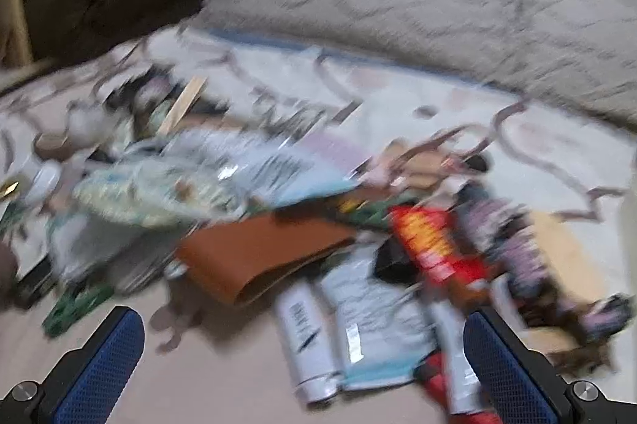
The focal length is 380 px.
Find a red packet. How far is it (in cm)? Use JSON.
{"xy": [431, 251], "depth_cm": 21.3}
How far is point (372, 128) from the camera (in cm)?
38.3
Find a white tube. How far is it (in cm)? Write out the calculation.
Pixel: (309, 349)
Opposite edges: (284, 350), (331, 337)
Size in the image = sqrt((331 - 284)^2 + (350 - 337)^2) = 49 px
Real size: about 2.5 cm
Depth = focal length * real size / size in the image = 380 * 2.5 / 49 = 19.4 cm
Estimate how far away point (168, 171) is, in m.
0.251
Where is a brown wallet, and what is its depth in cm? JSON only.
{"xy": [266, 257], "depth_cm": 19.4}
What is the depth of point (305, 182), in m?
0.246
